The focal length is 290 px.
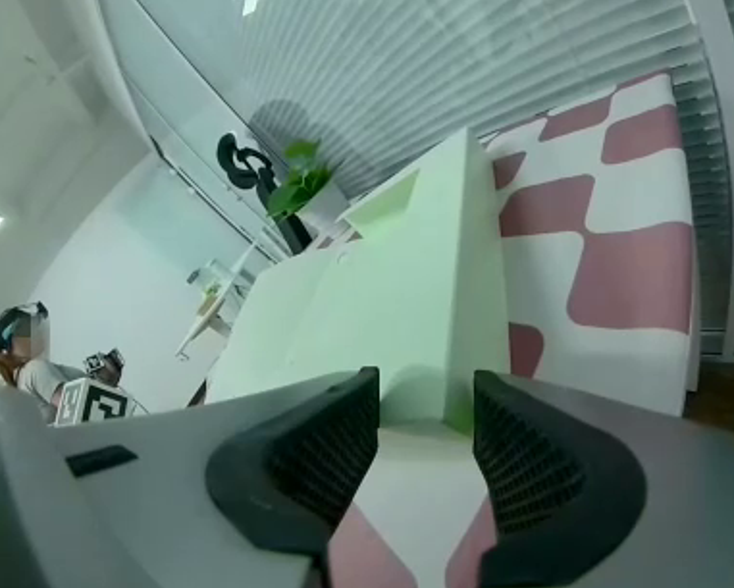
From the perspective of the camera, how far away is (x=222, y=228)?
11.334ft

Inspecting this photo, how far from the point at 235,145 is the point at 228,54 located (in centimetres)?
34.2

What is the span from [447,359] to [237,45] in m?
0.87

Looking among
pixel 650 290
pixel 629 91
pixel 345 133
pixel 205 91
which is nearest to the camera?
pixel 650 290

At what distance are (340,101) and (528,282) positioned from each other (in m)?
0.59

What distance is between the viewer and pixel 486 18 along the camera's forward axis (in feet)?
0.79

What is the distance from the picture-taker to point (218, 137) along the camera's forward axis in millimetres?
1157

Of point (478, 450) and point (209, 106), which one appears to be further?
point (209, 106)

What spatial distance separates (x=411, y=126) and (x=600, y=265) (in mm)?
480

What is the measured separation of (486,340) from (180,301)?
396.4cm

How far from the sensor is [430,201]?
0.667ft

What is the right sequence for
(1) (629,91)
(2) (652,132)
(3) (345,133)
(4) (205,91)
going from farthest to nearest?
(4) (205,91)
(3) (345,133)
(1) (629,91)
(2) (652,132)

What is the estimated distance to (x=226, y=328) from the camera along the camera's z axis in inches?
73.14

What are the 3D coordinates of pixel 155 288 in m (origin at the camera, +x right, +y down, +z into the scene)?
(-2.517, 0.037, 3.233)

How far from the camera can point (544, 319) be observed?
5.83 inches

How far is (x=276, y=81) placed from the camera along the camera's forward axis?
61.1 cm

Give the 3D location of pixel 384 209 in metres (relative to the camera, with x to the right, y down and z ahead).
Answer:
(0.022, -0.117, 0.394)

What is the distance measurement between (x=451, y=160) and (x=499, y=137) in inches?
7.46

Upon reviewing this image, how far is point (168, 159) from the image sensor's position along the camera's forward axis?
9.783 feet

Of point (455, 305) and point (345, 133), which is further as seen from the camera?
point (345, 133)

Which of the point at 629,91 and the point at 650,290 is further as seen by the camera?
the point at 629,91

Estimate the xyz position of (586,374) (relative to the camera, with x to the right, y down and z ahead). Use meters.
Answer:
(0.098, 0.043, 0.113)

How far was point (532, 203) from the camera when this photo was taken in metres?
0.21
